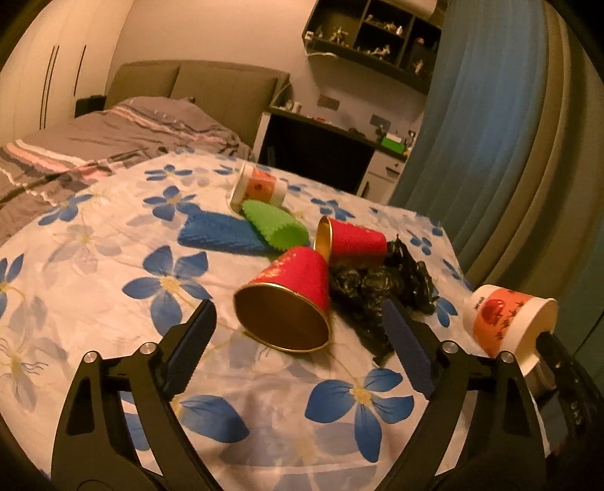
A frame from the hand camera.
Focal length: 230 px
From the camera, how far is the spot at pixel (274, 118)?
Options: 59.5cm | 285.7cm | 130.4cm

130.4cm

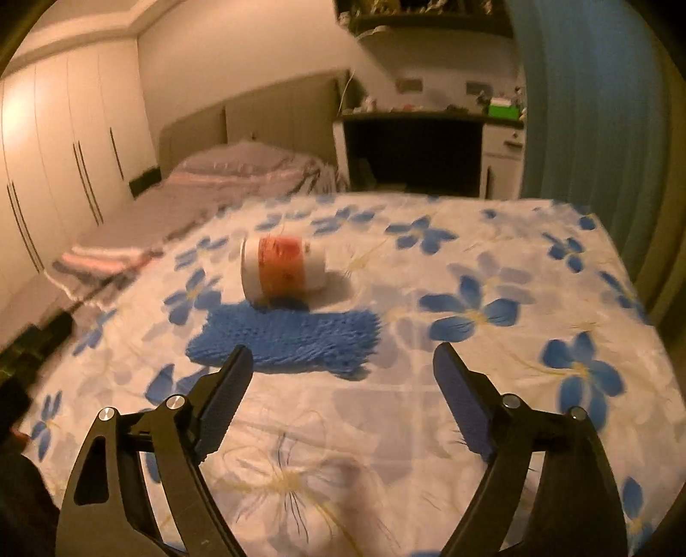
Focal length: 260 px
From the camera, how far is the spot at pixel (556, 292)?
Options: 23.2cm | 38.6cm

23.2cm

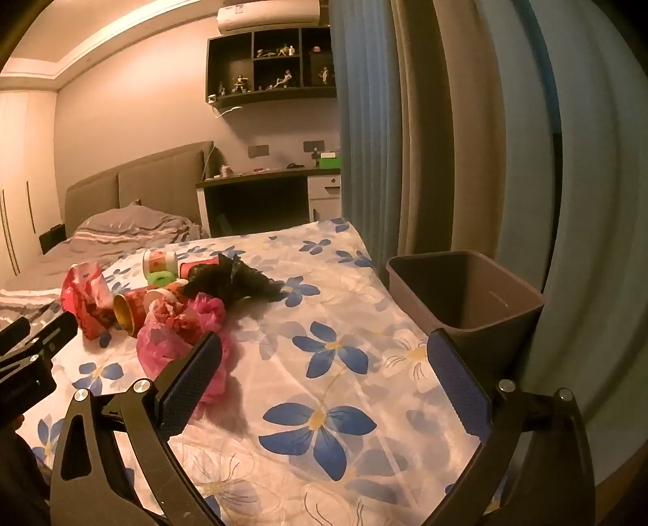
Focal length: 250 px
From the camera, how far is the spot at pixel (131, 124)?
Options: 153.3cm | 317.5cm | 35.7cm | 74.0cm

153.3cm

